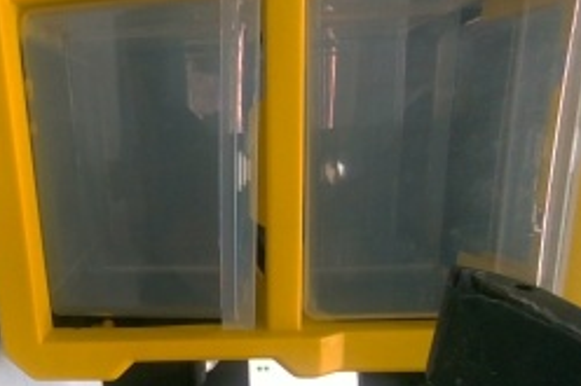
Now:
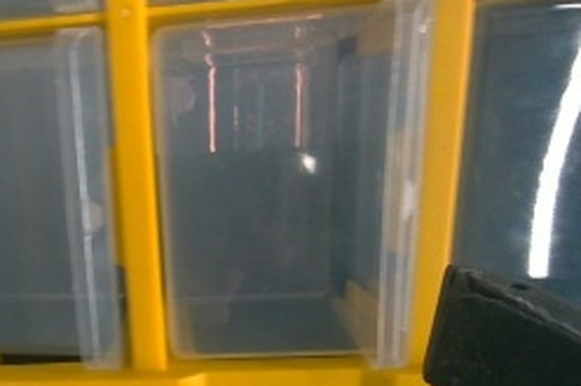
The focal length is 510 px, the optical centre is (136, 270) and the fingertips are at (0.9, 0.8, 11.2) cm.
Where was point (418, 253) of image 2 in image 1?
[577, 211]
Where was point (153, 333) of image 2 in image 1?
[292, 292]
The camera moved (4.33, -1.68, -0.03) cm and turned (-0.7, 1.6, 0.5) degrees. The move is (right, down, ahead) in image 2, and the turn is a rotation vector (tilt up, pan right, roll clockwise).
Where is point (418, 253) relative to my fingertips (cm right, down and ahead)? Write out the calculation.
Match in image 1: (577, 211)
Lens distortion: small
Without the rotation = (577, 211) rotated by (0.7, -1.6, -0.5) degrees = (553, 202)
Parallax in x = 553 - 418 = 135 px
Pixels from centre = 553 - 136 = 417 px
Depth = (focal length * move right - pixels from centre * move ahead) / parallax = (510 * 4.33 - 417 * (-0.03)) / 135 = (2208.3 - (-12.51)) / 135 = 2220.81 / 135 = 16.5 cm
Right of the camera = (x - centre x) * depth / focal length = (418 - 136) * 16.5 / 510 = 9.1 cm
Down from the camera = (y - centre y) * depth / focal length = (253 - 270) * 16.5 / 510 = -0.6 cm
From the fingertips = (right, down, depth) - fingertips = (9.1, -0.6, 16.5) - (0.9, 0.8, 11.2) = (8.2, -1.4, 5.3) cm
Between the fingers? no
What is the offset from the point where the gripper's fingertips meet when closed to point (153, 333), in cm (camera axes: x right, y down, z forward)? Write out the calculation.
Match in image 1: (292, 292)
Lens distortion: small
Without the rotation = (292, 292) rotated by (0.7, -1.6, -0.5) degrees = (277, 284)
Parallax in x = 277 - 153 = 124 px
Pixels from centre = 277 - 136 = 141 px
Depth = (focal length * move right - pixels from centre * move ahead) / parallax = (510 * 4.33 - 141 * (-0.03)) / 124 = (2208.3 - (-4.23)) / 124 = 2212.53 / 124 = 17.8 cm
Right of the camera = (x - centre x) * depth / focal length = (153 - 136) * 17.8 / 510 = 0.6 cm
Down from the camera = (y - centre y) * depth / focal length = (333 - 270) * 17.8 / 510 = 2.2 cm
From the fingertips = (right, down, depth) - fingertips = (0.6, 2.2, 17.8) - (0.9, 0.8, 11.2) = (-0.3, 1.4, 6.6) cm
Between the fingers? no
